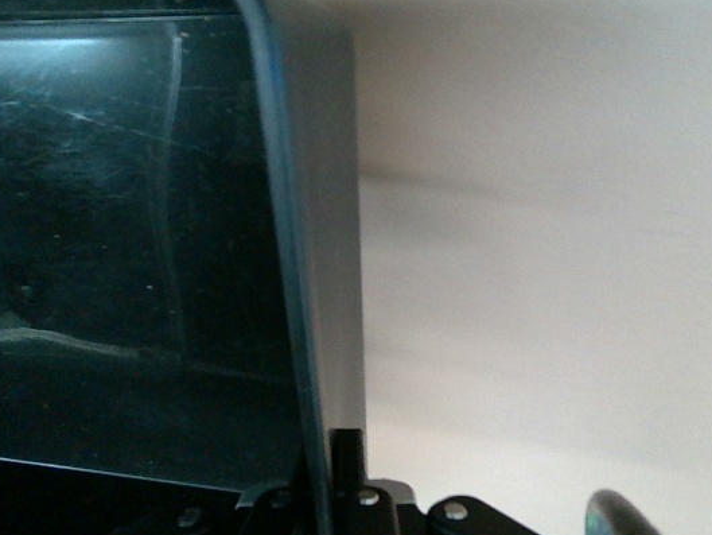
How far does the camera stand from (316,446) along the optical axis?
0.117m

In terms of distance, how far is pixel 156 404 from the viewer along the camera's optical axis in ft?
0.891

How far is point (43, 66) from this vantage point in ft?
0.678

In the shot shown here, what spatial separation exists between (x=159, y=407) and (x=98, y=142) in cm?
13.6

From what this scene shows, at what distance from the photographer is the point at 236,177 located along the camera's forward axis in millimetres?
216

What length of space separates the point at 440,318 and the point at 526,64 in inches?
5.73

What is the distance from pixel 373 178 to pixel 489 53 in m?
0.081

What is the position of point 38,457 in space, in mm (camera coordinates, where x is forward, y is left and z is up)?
(291, 176, -105)

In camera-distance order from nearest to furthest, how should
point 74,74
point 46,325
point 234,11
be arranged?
point 234,11
point 74,74
point 46,325

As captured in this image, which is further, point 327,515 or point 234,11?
point 234,11

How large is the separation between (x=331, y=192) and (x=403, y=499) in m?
0.083

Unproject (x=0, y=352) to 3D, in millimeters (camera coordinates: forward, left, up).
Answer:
(276, 187, -45)

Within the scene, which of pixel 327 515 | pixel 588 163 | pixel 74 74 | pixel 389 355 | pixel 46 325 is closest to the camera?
pixel 327 515

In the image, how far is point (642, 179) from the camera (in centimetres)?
22.5

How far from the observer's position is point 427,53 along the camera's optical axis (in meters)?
0.222

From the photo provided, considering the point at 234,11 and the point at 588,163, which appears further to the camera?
the point at 588,163

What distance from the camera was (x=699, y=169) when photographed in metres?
0.216

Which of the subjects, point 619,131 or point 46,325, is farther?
point 46,325

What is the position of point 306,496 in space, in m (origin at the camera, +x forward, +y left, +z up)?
(0.122, 0.012, -0.054)

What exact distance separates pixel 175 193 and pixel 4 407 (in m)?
0.170

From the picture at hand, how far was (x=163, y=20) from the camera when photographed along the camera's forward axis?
191 millimetres

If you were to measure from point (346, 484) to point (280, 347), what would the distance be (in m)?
0.127

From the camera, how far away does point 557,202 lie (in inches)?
9.54
